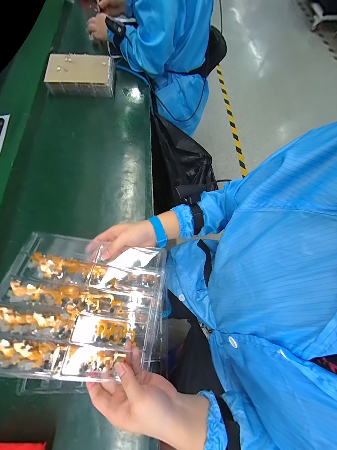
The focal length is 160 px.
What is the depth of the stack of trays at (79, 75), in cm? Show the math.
Opposite edges: (45, 72), (115, 76)
Real size ≈ 25.4 cm
Size in pixels = √((115 − 45)² + (76 − 72)²) = 70 px
Distance = focal length × real size / size in pixels = 160 × 25.4 / 70 = 58.1 cm
